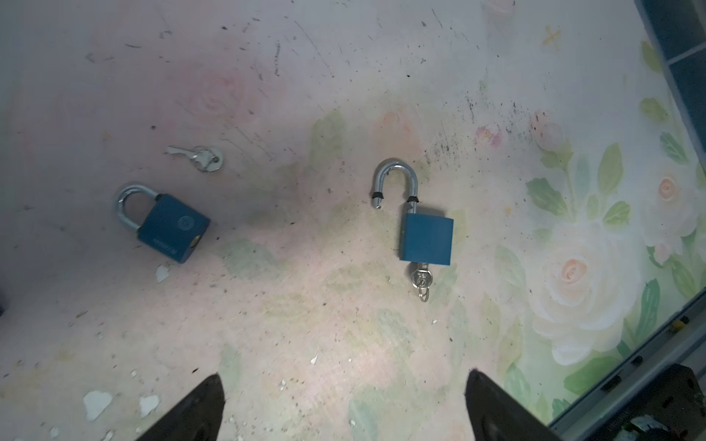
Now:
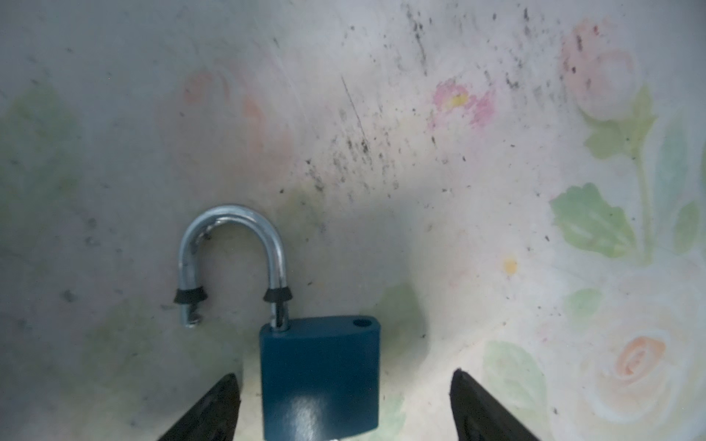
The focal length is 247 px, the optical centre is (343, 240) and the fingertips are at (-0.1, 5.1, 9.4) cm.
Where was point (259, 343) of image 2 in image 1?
[400, 222]
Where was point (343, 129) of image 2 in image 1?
[440, 140]
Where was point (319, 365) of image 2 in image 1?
[429, 228]
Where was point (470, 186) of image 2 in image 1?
[490, 171]
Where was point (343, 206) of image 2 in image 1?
[437, 171]
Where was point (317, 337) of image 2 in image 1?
[429, 216]
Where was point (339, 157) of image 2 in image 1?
[437, 151]
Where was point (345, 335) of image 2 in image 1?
[441, 216]
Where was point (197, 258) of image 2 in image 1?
[383, 180]
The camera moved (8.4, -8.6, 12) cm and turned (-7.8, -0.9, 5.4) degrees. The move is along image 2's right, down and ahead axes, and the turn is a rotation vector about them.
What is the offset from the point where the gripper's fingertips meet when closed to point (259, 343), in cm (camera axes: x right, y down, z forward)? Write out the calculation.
Match in image 1: (400, 222)
Lens distortion: small, but non-square pixels can throw off triangulation
Depth by eye ≈ 8.9 cm
Right of the camera ≈ -3.0 cm
Down from the camera ≈ 3.5 cm
Offset = (right, down, depth) − fingertips = (-3.0, 3.5, 8.9) − (-0.1, 5.1, 9.4) = (-2.9, -1.6, -0.5) cm
Would the fingertips close on that exact spot? maybe
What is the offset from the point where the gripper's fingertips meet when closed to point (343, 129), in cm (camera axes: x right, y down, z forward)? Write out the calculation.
Match in image 1: (440, 140)
Lens distortion: small
Without the rotation = (440, 140) rotated by (7.8, 0.9, -5.4) degrees = (439, 88)
Shift in x = 439 − 343 = 96 px
Pixels from centre = 439 − 343 = 96 px
Depth = (focal length × move right − pixels from centre × move ahead) / shift = (247 × 8.4 − 96 × 12) / 96 = (2074.8 − 1152) / 96 = 922.8 / 96 = 9.6 cm
Right of the camera ≈ 0.0 cm
Down from the camera ≈ -4.0 cm
Offset = (right, down, depth) − fingertips = (0.0, -4.0, 9.6) − (-0.1, 5.1, 9.4) = (0.1, -9.1, 0.2) cm
Would the fingertips close on that exact spot? no
